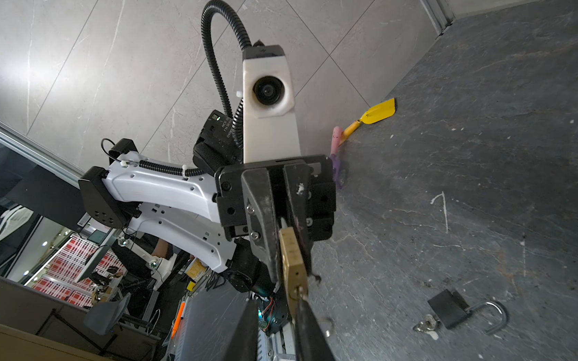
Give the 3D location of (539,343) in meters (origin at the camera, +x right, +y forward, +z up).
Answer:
(0.233, 0.229, -0.142)

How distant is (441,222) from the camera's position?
35.5cm

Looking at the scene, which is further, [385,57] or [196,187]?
[385,57]

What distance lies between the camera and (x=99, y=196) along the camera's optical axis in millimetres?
338

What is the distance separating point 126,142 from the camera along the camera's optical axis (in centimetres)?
36.6

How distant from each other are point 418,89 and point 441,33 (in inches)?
9.92

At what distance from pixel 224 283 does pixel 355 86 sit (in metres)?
0.713

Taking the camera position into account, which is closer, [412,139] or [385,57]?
[412,139]

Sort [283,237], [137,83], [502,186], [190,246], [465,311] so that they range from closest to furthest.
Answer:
[283,237], [465,311], [502,186], [190,246], [137,83]

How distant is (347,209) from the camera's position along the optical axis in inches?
20.45

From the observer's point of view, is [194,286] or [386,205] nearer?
[386,205]

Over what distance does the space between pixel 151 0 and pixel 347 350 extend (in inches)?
31.39

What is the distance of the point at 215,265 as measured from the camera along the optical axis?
451 mm

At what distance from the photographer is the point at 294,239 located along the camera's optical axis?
0.385 feet

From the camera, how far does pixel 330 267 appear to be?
0.462 metres

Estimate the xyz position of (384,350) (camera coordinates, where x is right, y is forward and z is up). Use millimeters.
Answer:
(126, 314, -212)

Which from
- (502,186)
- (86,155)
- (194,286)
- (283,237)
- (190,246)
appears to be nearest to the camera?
(283,237)

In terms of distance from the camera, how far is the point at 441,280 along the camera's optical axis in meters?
0.313

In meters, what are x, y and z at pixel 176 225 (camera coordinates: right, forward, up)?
(-0.210, 0.417, -0.078)

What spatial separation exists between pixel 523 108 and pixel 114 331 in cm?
334.4

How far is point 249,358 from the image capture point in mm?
64

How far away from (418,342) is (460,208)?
18.2cm

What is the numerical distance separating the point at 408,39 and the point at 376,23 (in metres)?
0.113
